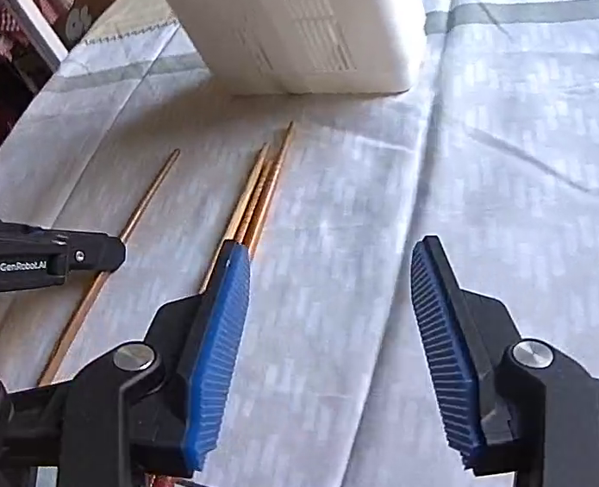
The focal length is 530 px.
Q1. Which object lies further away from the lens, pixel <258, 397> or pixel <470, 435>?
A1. Pixel <258, 397>.

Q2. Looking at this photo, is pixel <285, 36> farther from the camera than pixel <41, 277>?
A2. Yes.

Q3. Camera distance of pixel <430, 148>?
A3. 256mm.

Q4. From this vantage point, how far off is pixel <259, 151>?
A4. 301mm.

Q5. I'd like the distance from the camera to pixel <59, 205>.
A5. 349mm.

